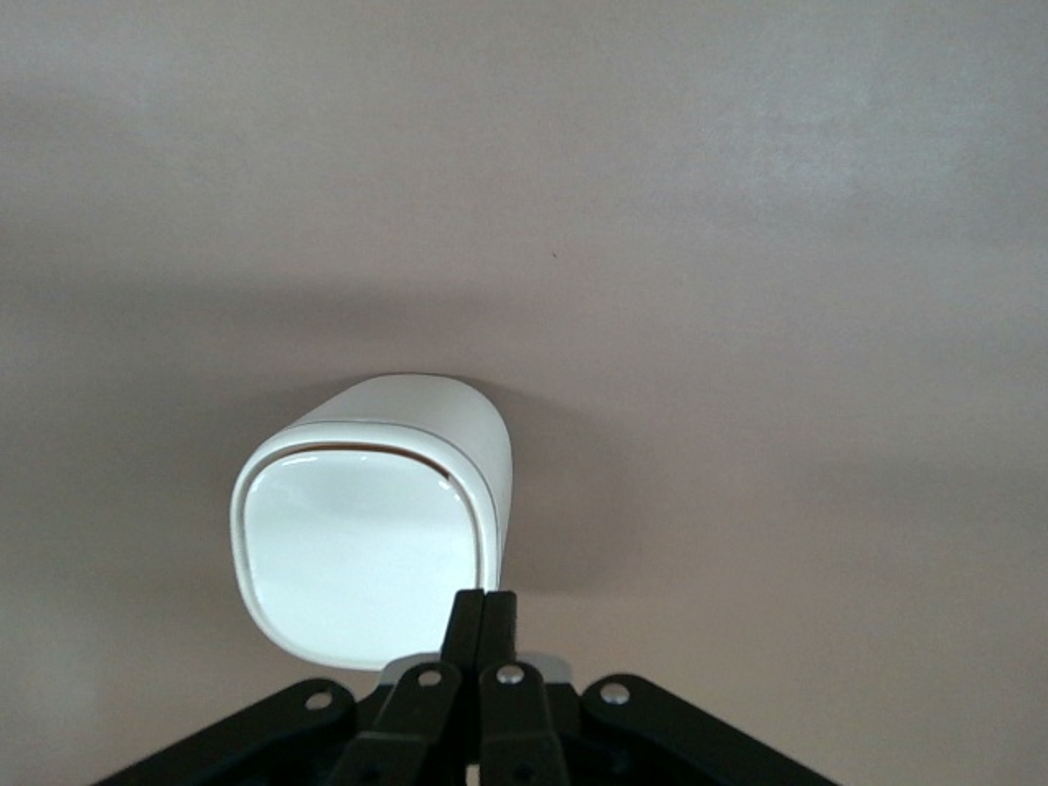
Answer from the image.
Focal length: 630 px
Let me know whether the lid exceeds 20cm in width. Yes or no? Answer: No.
